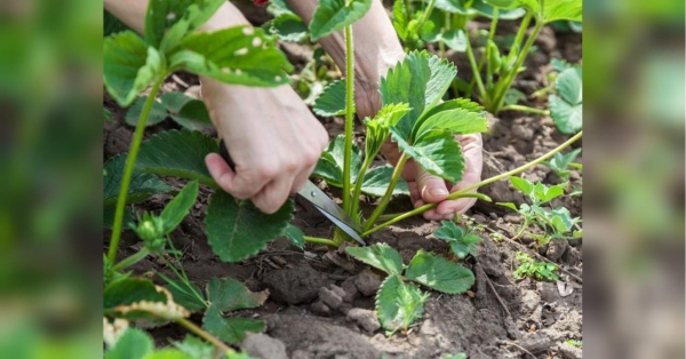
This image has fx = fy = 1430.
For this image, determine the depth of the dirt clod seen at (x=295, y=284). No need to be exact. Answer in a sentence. The photo places the dirt clod seen at (x=295, y=284) at a depth of 4 ft.
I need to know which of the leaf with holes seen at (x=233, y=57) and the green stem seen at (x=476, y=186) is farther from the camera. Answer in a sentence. Out of the leaf with holes seen at (x=233, y=57) and the green stem seen at (x=476, y=186), the one further from the camera is the green stem.
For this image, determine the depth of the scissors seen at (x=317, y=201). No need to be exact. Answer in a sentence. The scissors seen at (x=317, y=201) are at a depth of 4 ft.
